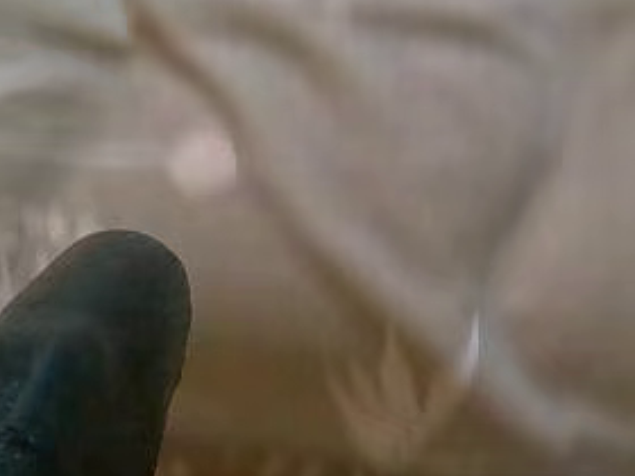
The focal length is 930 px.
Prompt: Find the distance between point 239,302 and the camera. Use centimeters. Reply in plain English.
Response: From the lens, point 239,302 is about 27.0 cm away.

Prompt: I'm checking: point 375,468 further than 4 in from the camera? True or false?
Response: True

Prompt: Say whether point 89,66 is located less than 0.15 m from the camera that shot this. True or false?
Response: False

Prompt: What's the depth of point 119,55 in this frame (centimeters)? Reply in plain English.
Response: From where the picture was taken, point 119,55 is about 28.5 cm away.

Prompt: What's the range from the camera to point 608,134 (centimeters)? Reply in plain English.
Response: Point 608,134 sits 25.5 cm from the camera.

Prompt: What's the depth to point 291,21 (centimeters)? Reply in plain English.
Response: Point 291,21 is at a depth of 27.6 cm.

